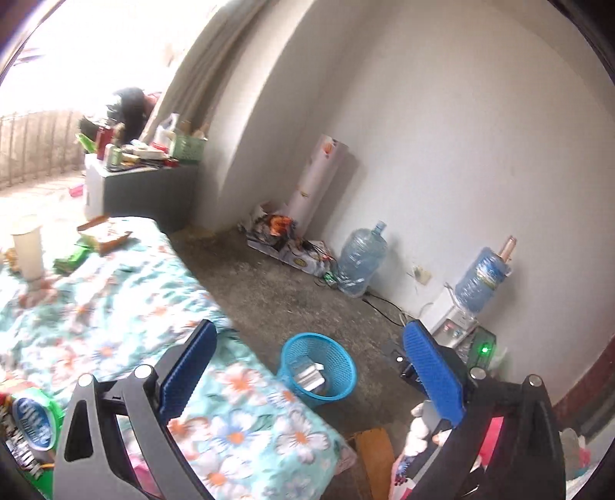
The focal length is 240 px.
1. Judging by depth only, is the spot at pixel (356, 316) nearer to the viewer than the spot at pixel (144, 183)? (yes/no)
No
2. Which lies at the greater depth: the spot at pixel (313, 422) or the spot at pixel (374, 258)?
spot at pixel (374, 258)
3. Taking 66 in as the threshold, is the spot at pixel (290, 289) beyond it from the camera? (yes/no)
No
